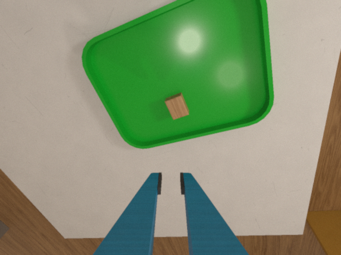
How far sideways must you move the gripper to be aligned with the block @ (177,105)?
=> 0.9 cm to the right
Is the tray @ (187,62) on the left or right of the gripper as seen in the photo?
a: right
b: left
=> a
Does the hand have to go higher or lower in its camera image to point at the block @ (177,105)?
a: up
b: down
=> a
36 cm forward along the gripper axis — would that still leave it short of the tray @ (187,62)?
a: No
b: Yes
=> a
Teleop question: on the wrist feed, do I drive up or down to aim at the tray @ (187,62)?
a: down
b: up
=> b
